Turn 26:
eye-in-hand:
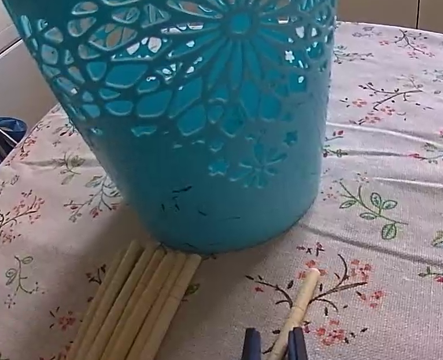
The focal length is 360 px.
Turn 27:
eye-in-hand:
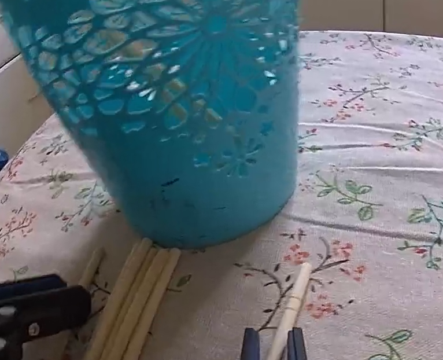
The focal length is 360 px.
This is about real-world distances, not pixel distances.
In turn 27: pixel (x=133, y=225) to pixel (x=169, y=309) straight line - 5.2cm
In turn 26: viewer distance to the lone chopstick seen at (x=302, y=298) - 13.1cm
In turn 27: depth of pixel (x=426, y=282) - 12.3cm
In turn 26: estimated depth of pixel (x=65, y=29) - 8.5cm
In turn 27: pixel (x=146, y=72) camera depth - 10.7cm
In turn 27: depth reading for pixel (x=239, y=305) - 13.8cm
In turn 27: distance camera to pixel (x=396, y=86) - 24.7cm
